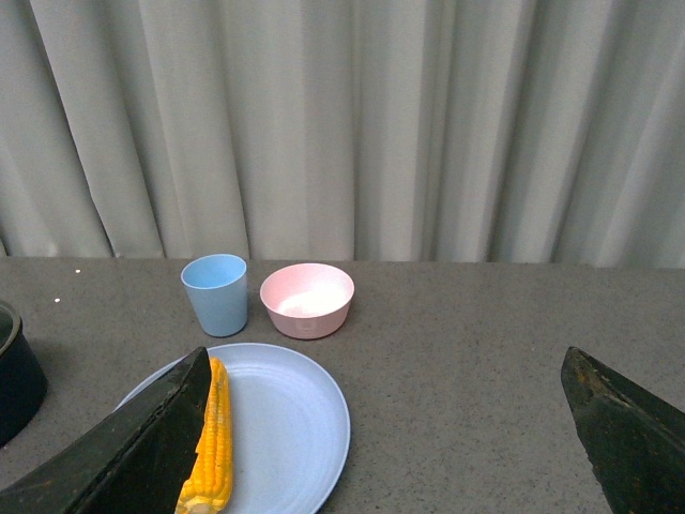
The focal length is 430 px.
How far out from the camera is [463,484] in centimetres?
36.2

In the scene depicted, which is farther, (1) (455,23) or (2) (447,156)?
(2) (447,156)

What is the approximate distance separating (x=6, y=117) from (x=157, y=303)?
0.33 m

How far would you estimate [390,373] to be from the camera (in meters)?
0.48

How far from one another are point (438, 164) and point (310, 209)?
0.21 m

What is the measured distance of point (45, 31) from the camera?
512mm

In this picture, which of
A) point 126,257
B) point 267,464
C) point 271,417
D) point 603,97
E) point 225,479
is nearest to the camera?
point 225,479

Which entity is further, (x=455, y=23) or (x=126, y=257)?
(x=126, y=257)

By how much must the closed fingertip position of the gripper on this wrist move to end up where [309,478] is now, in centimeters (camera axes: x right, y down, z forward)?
(-3.6, 16.1, 26.0)

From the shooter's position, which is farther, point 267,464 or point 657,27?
point 657,27

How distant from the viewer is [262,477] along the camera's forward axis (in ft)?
1.20

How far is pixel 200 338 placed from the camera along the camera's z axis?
53.0cm

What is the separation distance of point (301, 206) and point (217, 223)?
13.6cm

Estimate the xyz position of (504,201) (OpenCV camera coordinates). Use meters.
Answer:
(0.257, -0.096, 0.677)

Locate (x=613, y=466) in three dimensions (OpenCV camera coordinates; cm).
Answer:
(5.2, 4.0, 8.2)

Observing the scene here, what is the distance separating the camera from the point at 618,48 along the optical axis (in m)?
0.55

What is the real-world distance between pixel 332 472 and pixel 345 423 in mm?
48

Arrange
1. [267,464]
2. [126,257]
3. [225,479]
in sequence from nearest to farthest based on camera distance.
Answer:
1. [225,479]
2. [267,464]
3. [126,257]

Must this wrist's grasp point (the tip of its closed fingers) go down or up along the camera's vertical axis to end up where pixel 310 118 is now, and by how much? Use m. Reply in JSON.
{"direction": "up", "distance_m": 0.215}

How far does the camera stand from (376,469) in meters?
0.38

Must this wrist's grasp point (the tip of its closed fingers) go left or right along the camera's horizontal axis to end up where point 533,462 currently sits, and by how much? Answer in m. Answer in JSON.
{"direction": "right", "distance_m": 0.163}

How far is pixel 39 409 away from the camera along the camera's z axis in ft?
1.44

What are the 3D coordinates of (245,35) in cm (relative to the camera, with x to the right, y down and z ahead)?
(-12.4, -28.8, 53.8)

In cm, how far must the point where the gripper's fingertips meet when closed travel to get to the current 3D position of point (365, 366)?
39.8

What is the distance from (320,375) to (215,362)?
0.364ft

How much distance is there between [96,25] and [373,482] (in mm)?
609

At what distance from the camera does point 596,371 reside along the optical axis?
86 mm
